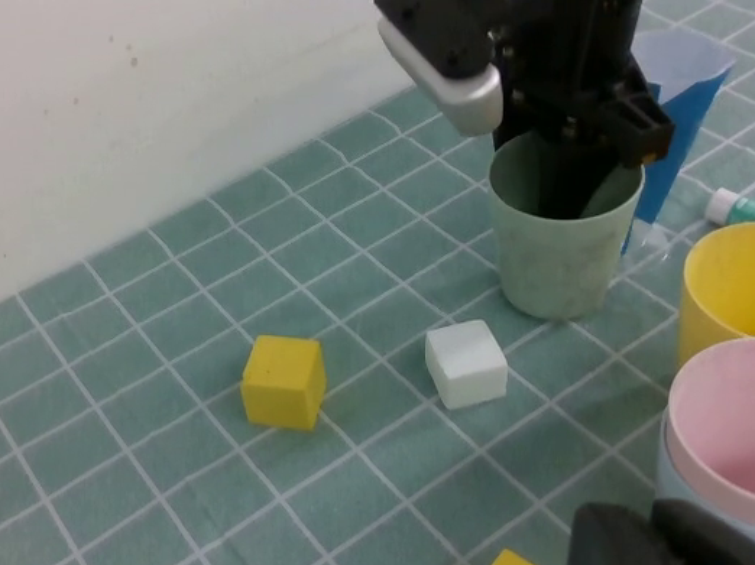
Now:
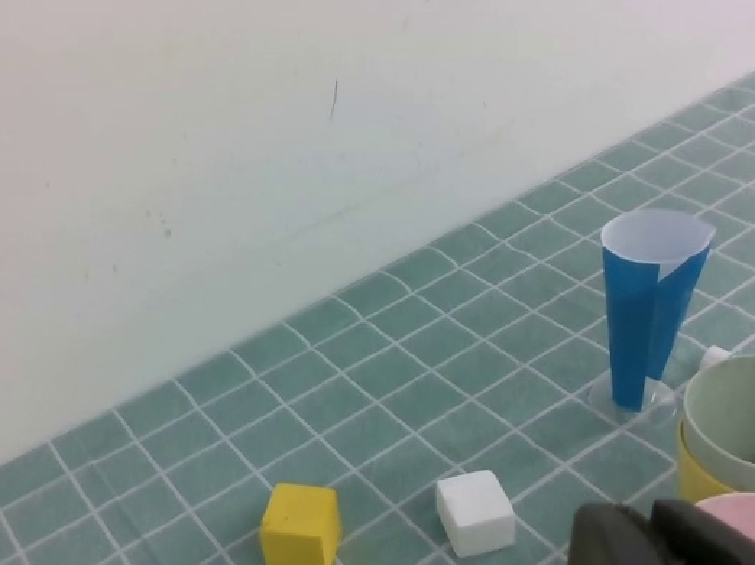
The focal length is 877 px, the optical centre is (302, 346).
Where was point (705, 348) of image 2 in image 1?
[711, 191]
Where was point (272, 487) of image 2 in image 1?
[253, 340]
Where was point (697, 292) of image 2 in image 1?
[704, 131]
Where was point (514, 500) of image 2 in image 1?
[507, 350]
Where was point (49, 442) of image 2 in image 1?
[17, 295]
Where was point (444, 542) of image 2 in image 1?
[433, 394]
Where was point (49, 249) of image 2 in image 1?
[3, 80]
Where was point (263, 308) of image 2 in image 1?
[242, 152]
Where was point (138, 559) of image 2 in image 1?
[114, 414]
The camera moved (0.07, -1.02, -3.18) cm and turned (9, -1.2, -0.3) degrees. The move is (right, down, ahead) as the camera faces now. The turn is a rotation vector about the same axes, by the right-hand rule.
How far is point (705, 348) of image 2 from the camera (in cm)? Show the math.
Same point in image 1: (711, 191)
Lens distortion: small
Without the rotation = (711, 191) rotated by (-9, 1.2, 0.3) degrees = (728, 332)
Parallax in x = 728 − 705 = 23 px
Pixels from centre = 728 − 302 = 426 px
Depth = (focal length × move right − pixels from centre × move ahead) / parallax = (877 × 0.07 − 426 × (-3.18)) / 23 = (61.39 − (-1354.68)) / 23 = 1416.07 / 23 = 61.6 cm
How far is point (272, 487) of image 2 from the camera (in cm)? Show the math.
Same point in image 1: (253, 340)
Lens distortion: small
Without the rotation = (253, 340) rotated by (-9, 1.2, 0.3) degrees = (271, 478)
Parallax in y = 478 − 487 = -9 px, too small to triangulate
Estimated depth ≈ 56.0 cm
